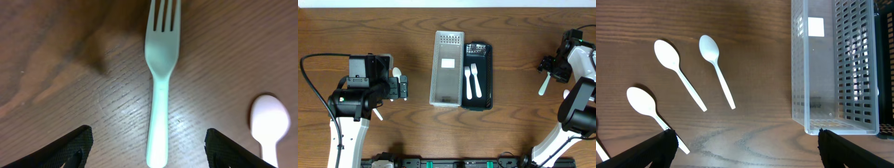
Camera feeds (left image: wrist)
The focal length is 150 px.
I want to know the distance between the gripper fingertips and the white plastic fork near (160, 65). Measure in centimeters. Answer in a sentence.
Measured at the fingertips, my distance to the white plastic fork near (160, 65) is 5.3 cm.
